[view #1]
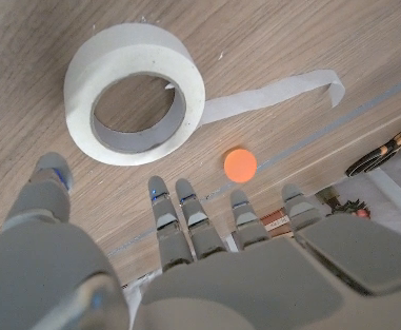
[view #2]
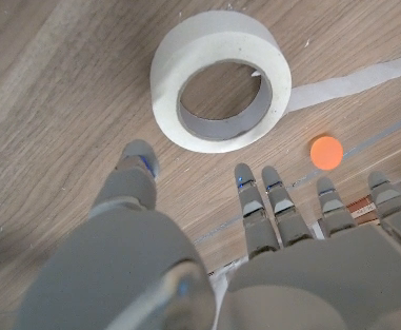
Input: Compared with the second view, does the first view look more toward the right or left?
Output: right
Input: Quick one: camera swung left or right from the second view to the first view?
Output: right
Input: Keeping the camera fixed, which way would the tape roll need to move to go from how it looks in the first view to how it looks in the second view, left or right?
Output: right
